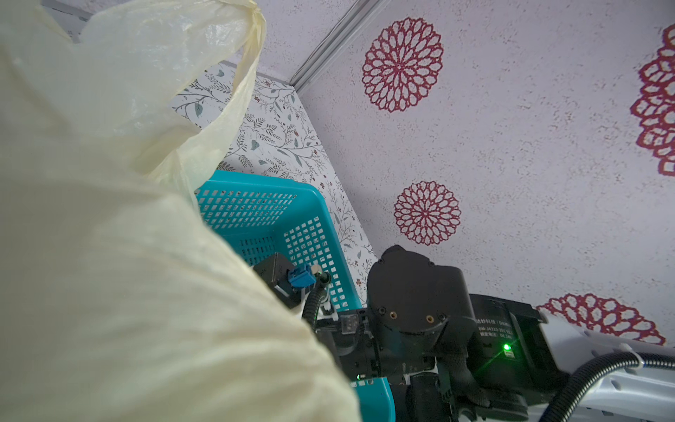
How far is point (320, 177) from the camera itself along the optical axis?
0.621m

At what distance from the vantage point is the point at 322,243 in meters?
0.408

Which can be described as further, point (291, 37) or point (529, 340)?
point (291, 37)

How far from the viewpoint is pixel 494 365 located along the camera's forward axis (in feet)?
0.573

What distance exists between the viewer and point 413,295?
15.7cm

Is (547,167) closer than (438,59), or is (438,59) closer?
(547,167)

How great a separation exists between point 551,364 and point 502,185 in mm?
482

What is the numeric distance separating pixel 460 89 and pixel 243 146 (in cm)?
52.1

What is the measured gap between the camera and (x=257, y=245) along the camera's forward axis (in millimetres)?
405

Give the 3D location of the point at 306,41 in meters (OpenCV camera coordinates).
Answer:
(-0.037, -0.436, 0.652)

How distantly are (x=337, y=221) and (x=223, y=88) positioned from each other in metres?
0.375

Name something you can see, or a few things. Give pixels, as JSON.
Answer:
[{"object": "plastic bag", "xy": [109, 255]}]

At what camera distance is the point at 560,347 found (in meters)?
0.180

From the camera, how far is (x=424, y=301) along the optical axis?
0.502ft

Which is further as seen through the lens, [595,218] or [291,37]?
[291,37]

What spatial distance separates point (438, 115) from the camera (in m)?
0.596

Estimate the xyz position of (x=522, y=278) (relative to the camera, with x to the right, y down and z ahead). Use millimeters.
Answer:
(485, 153, 557)

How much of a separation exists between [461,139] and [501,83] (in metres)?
0.126
